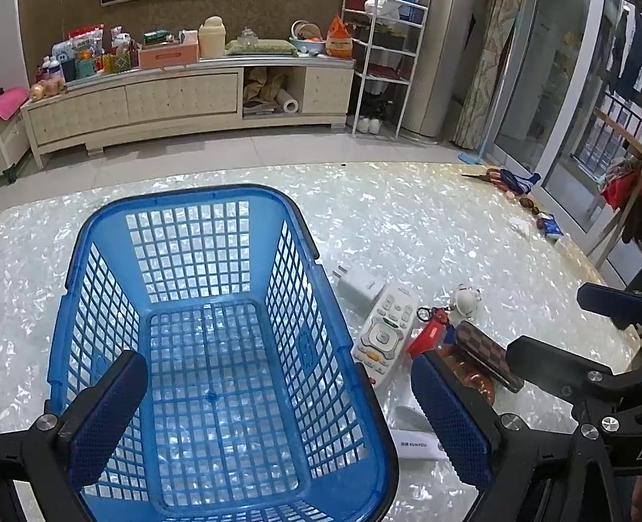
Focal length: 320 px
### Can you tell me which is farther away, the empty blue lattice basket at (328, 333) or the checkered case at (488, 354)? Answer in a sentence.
Of the empty blue lattice basket at (328, 333) and the checkered case at (488, 354), the one farther from the camera is the checkered case.

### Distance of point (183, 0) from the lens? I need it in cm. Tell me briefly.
The camera is separated from point (183, 0) by 119.5 cm.

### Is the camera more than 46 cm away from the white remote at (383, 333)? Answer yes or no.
no

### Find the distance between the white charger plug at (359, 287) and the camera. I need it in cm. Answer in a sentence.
By my estimate, the white charger plug at (359, 287) is 36.5 cm from the camera.

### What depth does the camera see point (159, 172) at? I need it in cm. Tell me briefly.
The depth of point (159, 172) is 129.6 cm.

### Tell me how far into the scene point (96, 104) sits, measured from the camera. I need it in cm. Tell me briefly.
The camera's distance to point (96, 104) comes out to 114.2 cm.

